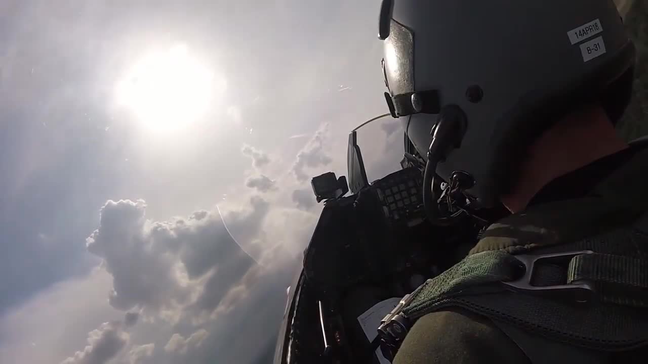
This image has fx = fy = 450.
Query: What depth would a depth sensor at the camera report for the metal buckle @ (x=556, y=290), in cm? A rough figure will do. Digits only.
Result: 40
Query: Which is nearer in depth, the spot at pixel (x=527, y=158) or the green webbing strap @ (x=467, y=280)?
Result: green webbing strap @ (x=467, y=280)
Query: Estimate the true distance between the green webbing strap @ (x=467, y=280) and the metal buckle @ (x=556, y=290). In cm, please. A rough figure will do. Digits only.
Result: 8
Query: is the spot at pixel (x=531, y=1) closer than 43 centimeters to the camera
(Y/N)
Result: N.
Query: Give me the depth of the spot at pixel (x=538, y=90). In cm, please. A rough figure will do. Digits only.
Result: 55
